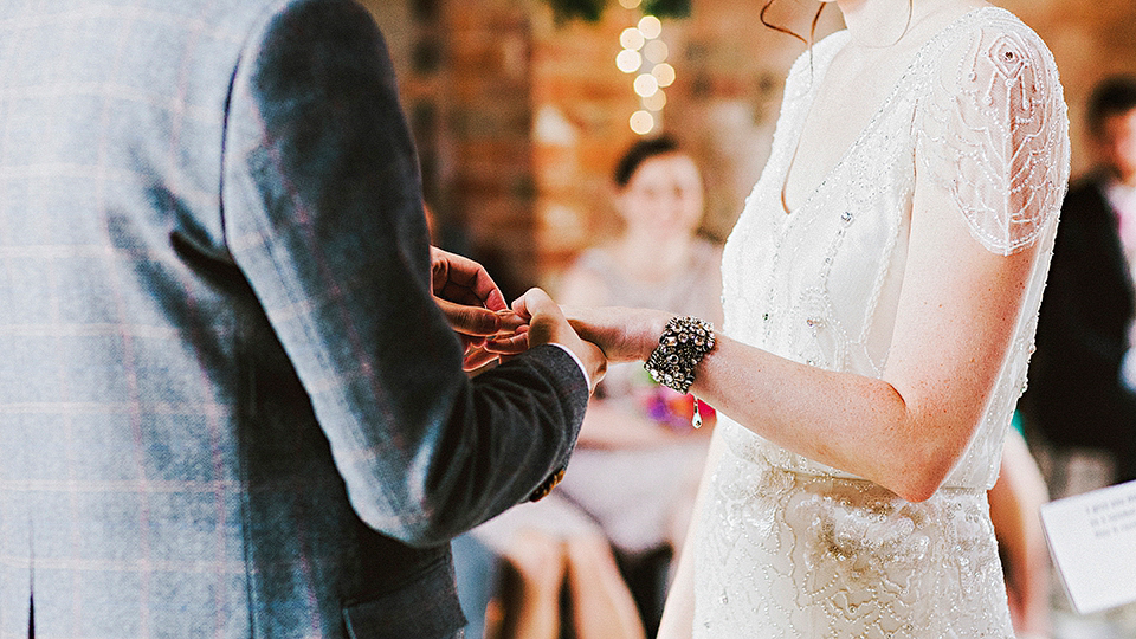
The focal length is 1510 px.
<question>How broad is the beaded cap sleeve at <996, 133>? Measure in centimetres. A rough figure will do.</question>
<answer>It measures about 11 centimetres.</answer>
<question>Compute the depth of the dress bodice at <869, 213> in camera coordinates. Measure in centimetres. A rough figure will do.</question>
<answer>Its depth is about 122 centimetres.</answer>
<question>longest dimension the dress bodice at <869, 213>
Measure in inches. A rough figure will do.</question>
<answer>It's 16 inches long.</answer>
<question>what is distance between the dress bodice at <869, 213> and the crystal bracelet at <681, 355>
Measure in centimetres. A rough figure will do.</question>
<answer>~19 centimetres</answer>
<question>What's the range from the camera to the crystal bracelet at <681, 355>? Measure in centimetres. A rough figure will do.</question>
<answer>Roughly 121 centimetres from the viewpoint.</answer>
